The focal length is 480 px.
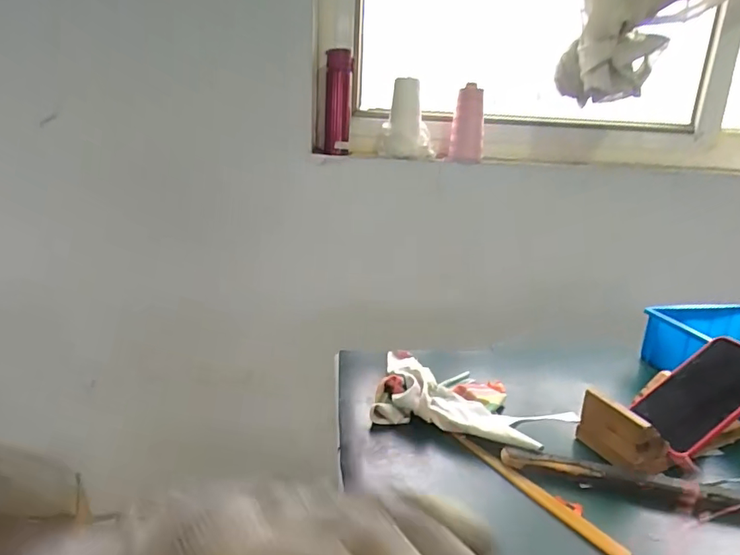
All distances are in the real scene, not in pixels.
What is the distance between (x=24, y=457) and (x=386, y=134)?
1192mm

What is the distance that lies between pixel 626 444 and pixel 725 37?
3.709 ft

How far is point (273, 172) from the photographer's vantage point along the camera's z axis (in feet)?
4.12

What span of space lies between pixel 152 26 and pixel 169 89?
0.25 metres

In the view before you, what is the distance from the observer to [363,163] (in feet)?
3.63

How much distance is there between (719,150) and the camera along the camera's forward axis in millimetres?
1260

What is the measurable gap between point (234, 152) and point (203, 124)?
105mm

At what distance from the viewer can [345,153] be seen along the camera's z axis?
104.1cm

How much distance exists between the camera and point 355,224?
1.52 meters

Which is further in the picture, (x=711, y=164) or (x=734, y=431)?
(x=711, y=164)

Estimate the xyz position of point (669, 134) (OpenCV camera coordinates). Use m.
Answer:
(0.761, -0.363, 1.222)

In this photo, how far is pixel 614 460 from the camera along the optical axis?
525 mm

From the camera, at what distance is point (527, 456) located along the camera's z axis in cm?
51.5

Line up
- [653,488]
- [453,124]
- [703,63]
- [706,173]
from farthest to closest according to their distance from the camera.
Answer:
[706,173]
[703,63]
[453,124]
[653,488]

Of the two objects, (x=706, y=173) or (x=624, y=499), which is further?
(x=706, y=173)

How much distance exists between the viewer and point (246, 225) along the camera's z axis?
151.9 cm

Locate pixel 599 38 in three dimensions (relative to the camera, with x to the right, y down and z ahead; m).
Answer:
(0.495, -0.515, 1.037)

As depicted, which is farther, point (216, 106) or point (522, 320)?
point (522, 320)

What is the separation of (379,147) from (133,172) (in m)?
0.68

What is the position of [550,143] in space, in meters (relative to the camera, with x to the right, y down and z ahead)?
(0.445, -0.331, 1.186)

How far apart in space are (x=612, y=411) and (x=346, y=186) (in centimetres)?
92.0

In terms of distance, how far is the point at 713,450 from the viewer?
56.3 centimetres

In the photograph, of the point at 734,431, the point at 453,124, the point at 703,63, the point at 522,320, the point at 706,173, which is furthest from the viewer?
the point at 522,320
